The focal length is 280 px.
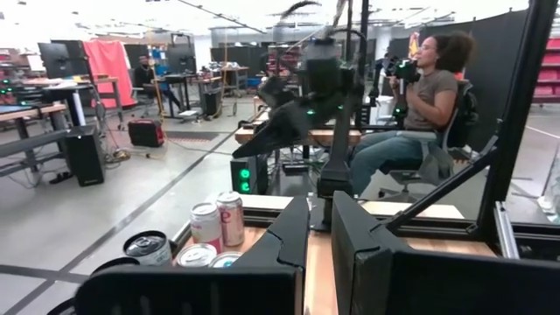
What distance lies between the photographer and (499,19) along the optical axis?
10.421ft

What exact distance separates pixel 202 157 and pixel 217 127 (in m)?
1.590

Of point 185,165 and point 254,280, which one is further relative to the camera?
point 185,165

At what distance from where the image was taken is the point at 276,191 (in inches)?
104.49

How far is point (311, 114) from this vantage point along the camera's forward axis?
409 millimetres

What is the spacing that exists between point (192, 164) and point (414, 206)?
344.0 centimetres

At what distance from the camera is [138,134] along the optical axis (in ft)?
15.078

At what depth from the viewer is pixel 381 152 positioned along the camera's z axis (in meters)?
2.061

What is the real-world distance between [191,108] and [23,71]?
2712mm

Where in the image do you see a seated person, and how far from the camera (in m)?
[420, 96], 1.875 m

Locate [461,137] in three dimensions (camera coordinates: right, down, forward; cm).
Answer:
(130.8, -16.1, 204.7)

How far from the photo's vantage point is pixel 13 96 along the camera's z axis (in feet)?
9.974

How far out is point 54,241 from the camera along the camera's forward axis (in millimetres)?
2226

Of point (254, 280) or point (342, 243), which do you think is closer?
point (254, 280)

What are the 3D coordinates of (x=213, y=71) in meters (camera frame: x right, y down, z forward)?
(-1.323, -1.727, 5.514)

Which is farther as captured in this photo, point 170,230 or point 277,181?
point 277,181

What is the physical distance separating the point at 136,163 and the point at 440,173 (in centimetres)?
365.9

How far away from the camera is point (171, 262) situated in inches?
15.27
